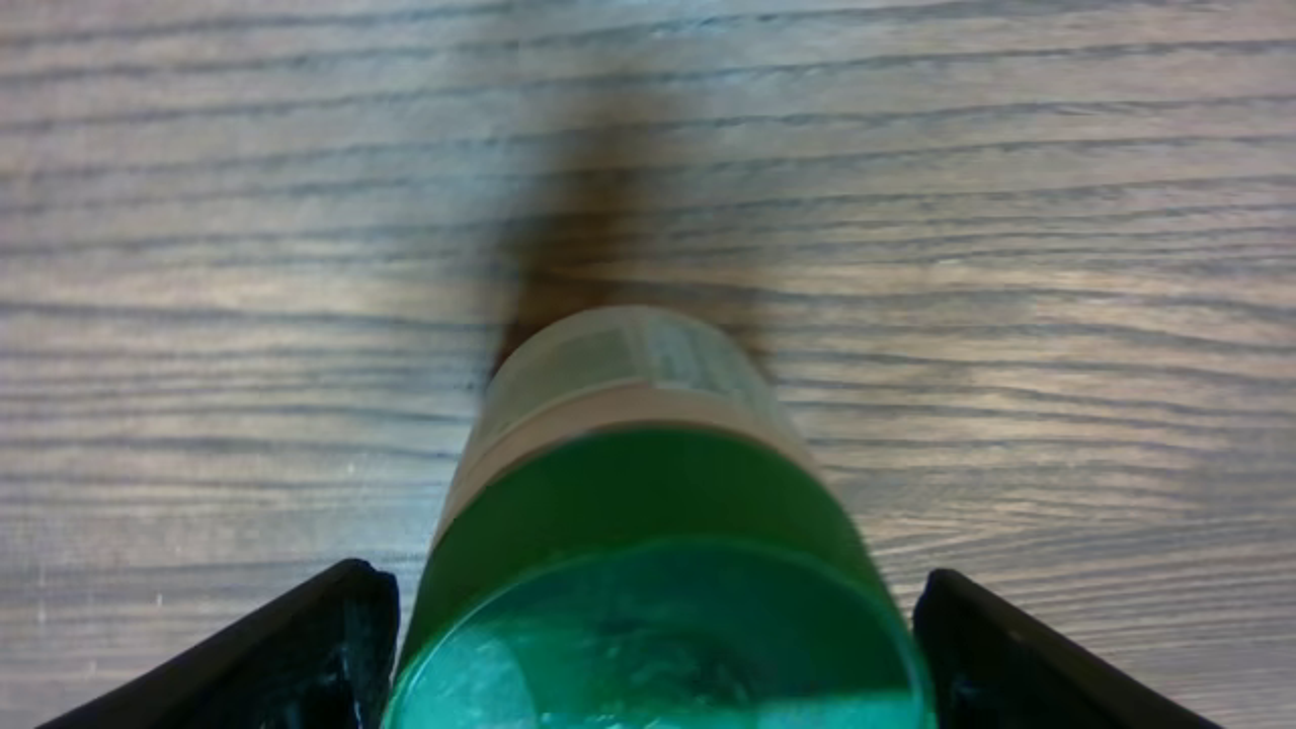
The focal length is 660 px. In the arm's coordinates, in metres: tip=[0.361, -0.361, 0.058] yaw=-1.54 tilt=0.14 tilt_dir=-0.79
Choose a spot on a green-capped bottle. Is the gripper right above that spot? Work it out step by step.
Green-capped bottle: pixel (638, 505)
Where the gripper would land: (643, 598)
Error right in the image ≈ -0.002 m
Error up in the image ≈ 0.023 m
Image right, in the arm's axes = (cos(yaw), sin(yaw)) = (cos(-1.54), sin(-1.54)) = (0.031, -1.000)
Image up, in the arm's axes = (-sin(yaw), cos(yaw)) = (1.000, 0.031)
Move = error right · image right + error up · image up = -0.002 · (0.031, -1.000) + 0.023 · (1.000, 0.031) = (0.023, 0.003) m
New position = tip + move = (0.361, -0.361) + (0.023, 0.003) = (0.384, -0.358) m
Distance to move = √(0.023² + 0.003²) = 0.023 m
Lined up (within 0.02 m)? 0.023 ≥ 0.02, so no
